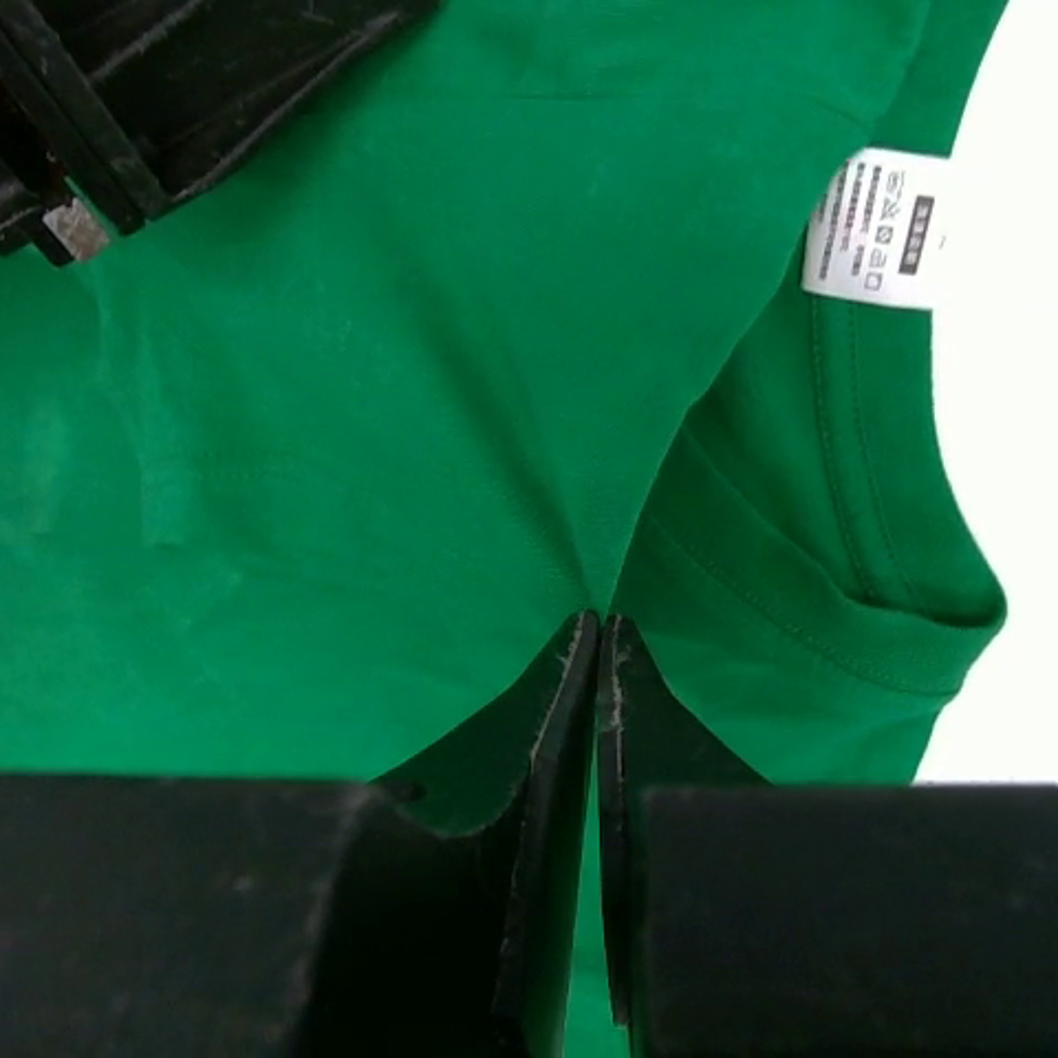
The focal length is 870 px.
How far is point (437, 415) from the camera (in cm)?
19.9
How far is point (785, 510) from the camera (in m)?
0.208
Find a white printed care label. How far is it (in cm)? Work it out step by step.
Location: (878, 236)
Endpoints: (866, 302), (890, 150)
Span in pixels = sqrt((890 - 866)^2 + (302 - 150)^2) = 154 px
Physical span: about 3.2 cm
Depth = focal length * physical span / span in pixels = 870 * 3.2 / 154 = 18.1 cm
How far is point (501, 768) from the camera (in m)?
0.084
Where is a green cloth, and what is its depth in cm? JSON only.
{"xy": [481, 369], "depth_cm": 19.3}
